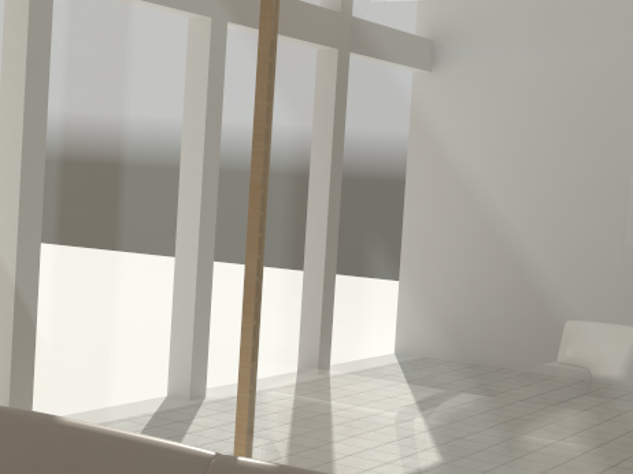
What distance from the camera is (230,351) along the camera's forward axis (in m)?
4.21

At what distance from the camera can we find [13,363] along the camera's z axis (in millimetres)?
4739

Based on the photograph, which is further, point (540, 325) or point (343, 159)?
point (343, 159)

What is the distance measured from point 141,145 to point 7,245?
2.53 feet

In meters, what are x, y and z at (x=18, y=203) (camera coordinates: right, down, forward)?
(-1.17, -0.13, 4.72)

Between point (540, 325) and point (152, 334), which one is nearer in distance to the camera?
point (540, 325)

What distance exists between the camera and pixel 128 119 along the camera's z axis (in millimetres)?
4434

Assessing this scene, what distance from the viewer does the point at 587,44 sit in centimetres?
354

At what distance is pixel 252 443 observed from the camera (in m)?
4.13

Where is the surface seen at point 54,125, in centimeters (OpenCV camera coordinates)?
(-101, -43, 462)

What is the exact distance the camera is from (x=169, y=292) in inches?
171

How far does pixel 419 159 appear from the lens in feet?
12.5

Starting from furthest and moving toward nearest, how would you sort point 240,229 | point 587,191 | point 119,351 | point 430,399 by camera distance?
point 119,351 → point 240,229 → point 430,399 → point 587,191

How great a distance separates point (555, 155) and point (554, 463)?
90 centimetres

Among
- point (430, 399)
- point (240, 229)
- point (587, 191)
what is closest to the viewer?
point (587, 191)

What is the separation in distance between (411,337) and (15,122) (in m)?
1.89

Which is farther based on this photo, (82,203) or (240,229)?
(82,203)

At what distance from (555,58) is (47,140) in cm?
203

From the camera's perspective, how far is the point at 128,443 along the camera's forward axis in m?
3.39

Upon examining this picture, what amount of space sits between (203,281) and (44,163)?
0.87 metres

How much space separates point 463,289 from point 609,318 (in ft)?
1.47

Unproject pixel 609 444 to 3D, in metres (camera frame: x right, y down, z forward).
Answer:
(0.83, 0.59, 3.52)

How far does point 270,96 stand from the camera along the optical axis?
13.4 ft
